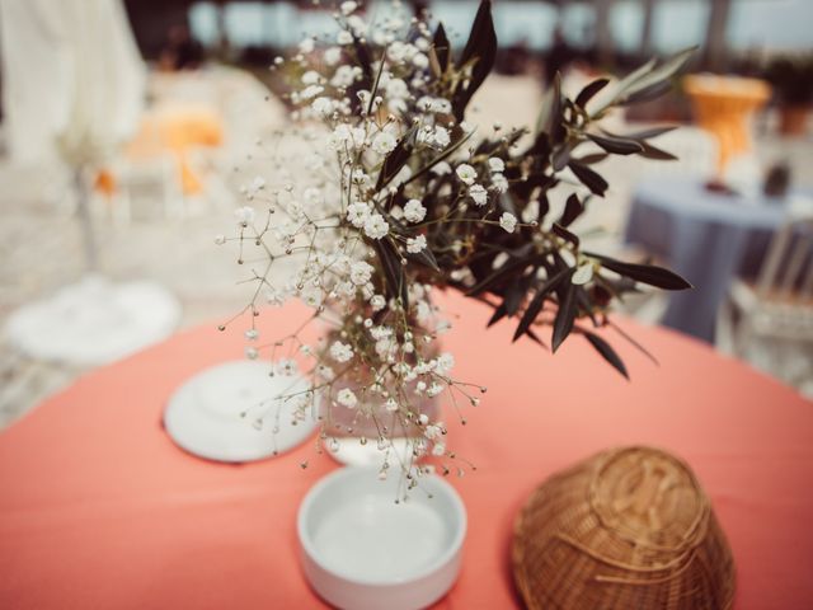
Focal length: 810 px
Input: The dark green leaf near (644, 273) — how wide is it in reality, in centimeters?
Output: ~1.3cm
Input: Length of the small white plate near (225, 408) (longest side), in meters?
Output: ~0.127m
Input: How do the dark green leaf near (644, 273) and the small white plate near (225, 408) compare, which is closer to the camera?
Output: The dark green leaf
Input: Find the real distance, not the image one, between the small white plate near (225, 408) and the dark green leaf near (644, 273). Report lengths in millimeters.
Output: ~362mm
